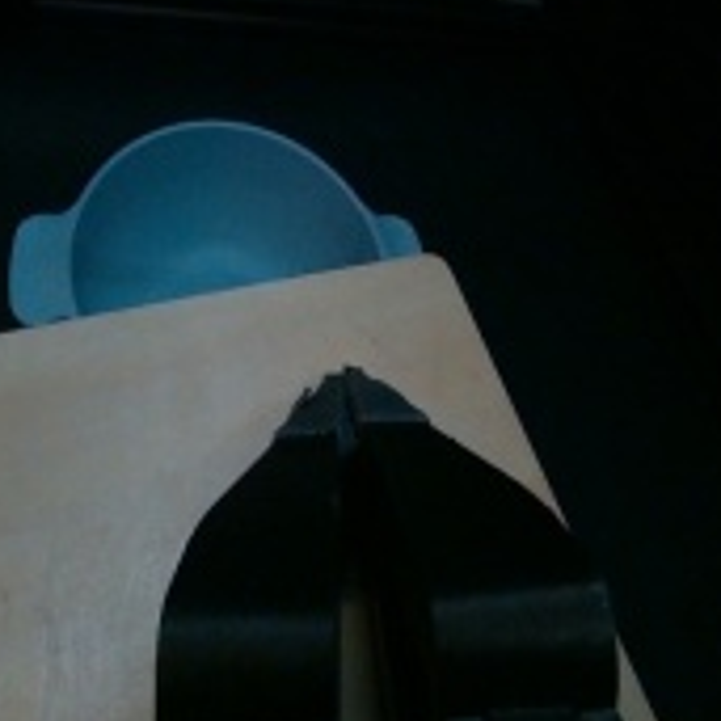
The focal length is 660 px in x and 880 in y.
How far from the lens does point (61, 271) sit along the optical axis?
0.702ft

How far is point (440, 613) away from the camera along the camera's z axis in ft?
0.251

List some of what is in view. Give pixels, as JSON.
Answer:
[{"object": "blue-grey bowl", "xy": [212, 221]}]

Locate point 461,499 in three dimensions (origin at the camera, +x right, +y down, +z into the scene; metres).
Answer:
(0.014, 0.015, 0.094)

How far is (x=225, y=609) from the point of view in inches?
2.88

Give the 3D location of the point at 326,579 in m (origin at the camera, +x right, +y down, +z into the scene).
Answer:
(-0.004, 0.019, 0.079)

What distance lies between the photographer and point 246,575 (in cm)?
7.8

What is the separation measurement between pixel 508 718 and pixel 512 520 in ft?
0.069

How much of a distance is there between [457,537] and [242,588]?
0.091ft

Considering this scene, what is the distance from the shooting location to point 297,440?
11.1 centimetres

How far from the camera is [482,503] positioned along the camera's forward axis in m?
0.093

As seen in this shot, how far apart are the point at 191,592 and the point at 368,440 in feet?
0.149

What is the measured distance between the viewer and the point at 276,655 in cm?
7.1

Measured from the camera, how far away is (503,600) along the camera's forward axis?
75 mm

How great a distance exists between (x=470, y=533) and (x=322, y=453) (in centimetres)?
2.9
